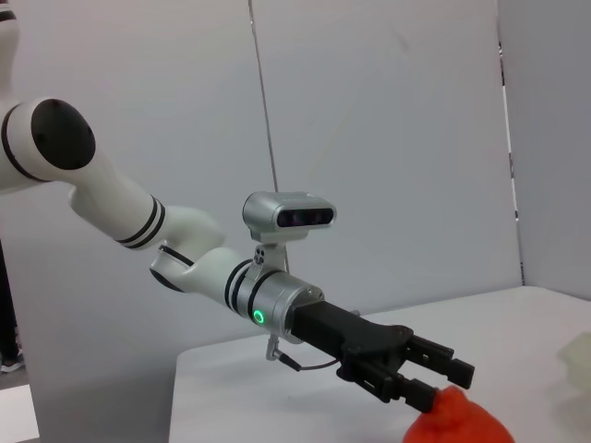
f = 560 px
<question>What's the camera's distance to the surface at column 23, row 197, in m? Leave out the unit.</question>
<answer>0.789</answer>
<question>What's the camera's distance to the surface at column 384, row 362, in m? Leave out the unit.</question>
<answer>0.445</answer>
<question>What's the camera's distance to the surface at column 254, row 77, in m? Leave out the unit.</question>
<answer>0.836</answer>
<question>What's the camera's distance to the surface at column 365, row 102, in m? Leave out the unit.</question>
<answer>0.878</answer>
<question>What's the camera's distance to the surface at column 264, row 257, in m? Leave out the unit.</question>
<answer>0.540</answer>
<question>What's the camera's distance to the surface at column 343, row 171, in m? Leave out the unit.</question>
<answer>0.886</answer>
